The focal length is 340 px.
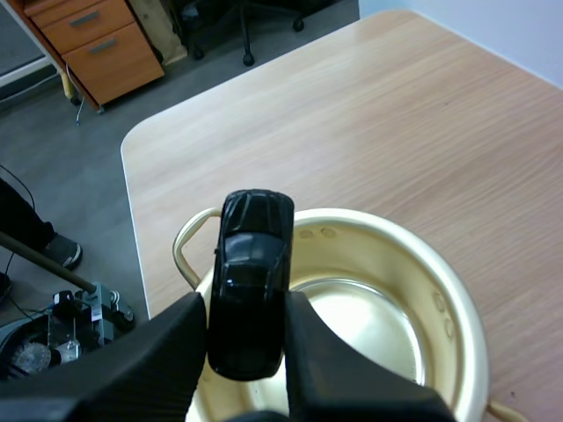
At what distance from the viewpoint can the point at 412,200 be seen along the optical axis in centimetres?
30.2

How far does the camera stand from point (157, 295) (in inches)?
12.05

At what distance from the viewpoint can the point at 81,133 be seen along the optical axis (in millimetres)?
1620

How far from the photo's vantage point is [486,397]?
0.157 m

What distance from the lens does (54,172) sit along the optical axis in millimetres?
1488

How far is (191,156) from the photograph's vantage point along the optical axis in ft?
1.331

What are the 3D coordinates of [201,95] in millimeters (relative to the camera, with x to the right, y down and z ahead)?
(-116, -167, 477)

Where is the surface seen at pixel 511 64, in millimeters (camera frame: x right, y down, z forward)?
(249, -164, 369)

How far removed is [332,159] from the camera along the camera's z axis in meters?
0.351

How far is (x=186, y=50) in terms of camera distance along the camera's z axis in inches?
69.73

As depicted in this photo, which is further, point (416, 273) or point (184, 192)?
point (184, 192)

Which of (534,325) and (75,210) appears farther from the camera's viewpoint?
(75,210)

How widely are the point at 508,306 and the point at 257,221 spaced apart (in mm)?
207

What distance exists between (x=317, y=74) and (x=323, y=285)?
11.77 inches

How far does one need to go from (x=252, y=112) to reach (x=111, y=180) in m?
1.139

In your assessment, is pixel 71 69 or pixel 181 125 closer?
pixel 181 125

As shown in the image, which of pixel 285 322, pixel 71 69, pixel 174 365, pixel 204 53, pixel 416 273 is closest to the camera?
pixel 174 365

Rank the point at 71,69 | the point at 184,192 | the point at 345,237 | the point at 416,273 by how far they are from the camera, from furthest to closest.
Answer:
the point at 71,69 > the point at 184,192 > the point at 345,237 > the point at 416,273

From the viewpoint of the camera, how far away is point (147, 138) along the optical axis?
44.7 cm

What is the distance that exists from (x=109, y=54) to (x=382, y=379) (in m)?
1.792

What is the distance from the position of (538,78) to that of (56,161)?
175.8 cm

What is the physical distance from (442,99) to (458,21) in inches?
5.06

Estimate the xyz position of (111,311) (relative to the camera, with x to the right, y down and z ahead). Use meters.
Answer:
(-0.493, 0.279, 0.969)
